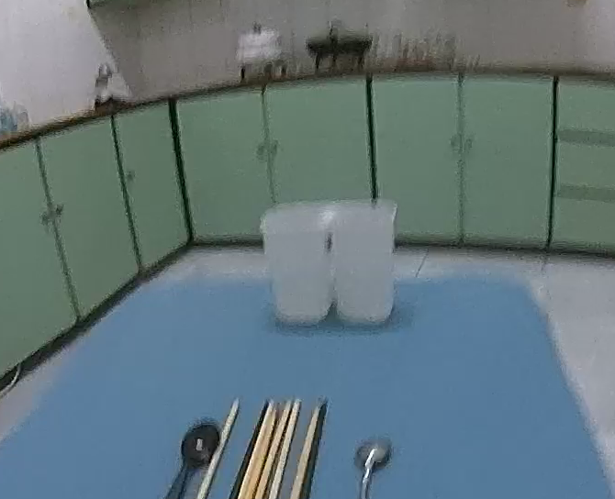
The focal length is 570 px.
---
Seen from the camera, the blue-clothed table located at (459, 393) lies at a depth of 0.50 m.
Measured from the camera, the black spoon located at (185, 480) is 0.42 m away.
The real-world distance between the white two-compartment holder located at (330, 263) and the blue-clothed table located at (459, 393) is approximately 0.23 m.
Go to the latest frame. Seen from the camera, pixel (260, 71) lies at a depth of 2.62 m.
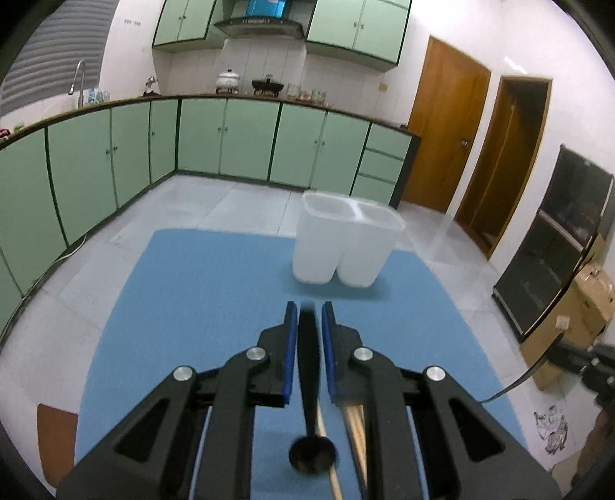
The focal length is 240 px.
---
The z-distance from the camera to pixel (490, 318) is 1.14 m.
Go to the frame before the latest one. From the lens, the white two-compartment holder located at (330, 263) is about 0.66 m away.
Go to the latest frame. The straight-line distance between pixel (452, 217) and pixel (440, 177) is 0.54 m.
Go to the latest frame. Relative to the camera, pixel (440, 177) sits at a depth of 2.41 m.
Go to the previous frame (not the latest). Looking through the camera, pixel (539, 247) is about 2.21 m away.
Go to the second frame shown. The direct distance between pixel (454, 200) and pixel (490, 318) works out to 1.89 m.
